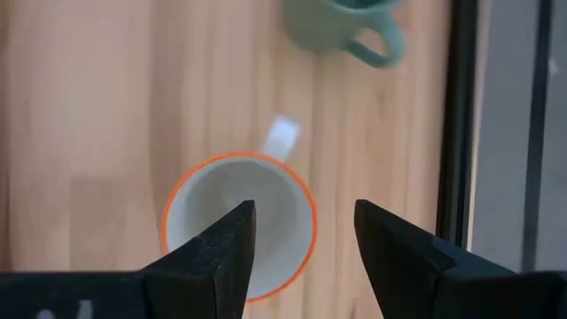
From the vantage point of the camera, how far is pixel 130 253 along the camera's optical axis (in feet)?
0.837

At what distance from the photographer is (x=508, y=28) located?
28.4cm

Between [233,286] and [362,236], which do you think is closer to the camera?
[233,286]

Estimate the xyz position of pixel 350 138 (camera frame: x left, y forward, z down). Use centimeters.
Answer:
(-6.8, 27.6, -2.1)

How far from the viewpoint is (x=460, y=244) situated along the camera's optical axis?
11.31 inches

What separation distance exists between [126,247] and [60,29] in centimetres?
19.4

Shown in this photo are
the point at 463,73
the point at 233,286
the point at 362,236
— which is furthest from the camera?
the point at 463,73

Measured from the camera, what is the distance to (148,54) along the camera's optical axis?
248 millimetres

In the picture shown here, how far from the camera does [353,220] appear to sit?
281 mm

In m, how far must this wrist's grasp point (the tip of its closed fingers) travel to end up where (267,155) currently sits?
0.160

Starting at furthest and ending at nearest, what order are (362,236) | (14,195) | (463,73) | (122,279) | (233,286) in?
(463,73) → (14,195) → (362,236) → (233,286) → (122,279)

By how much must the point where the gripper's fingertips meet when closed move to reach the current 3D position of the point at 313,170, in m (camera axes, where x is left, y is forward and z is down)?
(-0.021, 0.164, -0.009)

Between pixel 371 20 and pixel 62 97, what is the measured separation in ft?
0.828

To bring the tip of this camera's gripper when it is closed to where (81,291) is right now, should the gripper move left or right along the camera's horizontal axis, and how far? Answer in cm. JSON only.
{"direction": "left", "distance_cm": 3.5}

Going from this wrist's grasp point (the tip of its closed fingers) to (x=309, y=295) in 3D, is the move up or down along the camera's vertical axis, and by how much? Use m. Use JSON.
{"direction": "down", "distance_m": 0.114}

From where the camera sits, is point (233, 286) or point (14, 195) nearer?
point (233, 286)

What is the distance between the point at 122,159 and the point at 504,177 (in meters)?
0.376

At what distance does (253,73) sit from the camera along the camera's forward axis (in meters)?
0.260

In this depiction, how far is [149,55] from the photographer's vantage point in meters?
0.248

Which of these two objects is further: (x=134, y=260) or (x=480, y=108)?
(x=480, y=108)

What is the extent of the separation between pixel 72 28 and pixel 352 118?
257 millimetres

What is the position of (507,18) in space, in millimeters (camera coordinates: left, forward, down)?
(-228, 283, -142)

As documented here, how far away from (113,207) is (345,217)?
0.214m

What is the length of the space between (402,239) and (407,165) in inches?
9.22

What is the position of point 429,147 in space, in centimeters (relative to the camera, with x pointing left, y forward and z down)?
(-15.1, 28.7, -1.3)

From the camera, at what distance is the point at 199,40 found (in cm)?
25.3

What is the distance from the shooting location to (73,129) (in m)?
0.243
